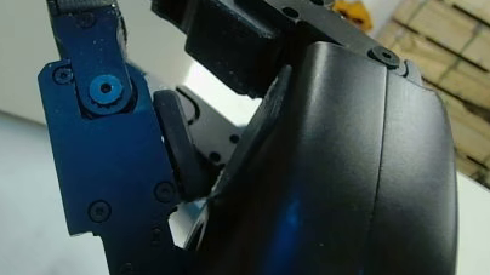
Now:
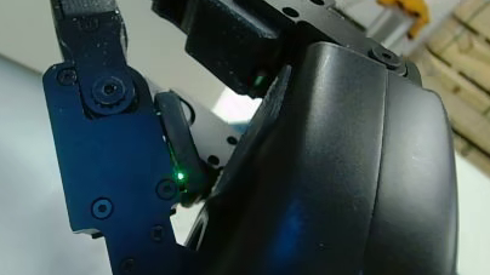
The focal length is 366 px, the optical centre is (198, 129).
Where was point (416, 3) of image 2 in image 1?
[358, 10]
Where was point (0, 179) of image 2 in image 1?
out of view
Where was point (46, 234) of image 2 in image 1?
out of view
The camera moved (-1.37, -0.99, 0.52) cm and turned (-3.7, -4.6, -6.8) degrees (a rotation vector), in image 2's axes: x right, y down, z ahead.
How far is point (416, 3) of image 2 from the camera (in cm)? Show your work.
Same point in image 1: (358, 10)
Lens distortion: small
With the camera's turn undone = (358, 10) rotated by (3.7, 4.6, 6.8) degrees = (414, 1)
Parallax in x = 414 - 416 = -2 px, too small to triangulate
Estimated depth ≈ 314.2 cm
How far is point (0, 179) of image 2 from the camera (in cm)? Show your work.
Same point in image 1: out of view, so can't triangulate
Estimated depth ≈ 18.8 cm
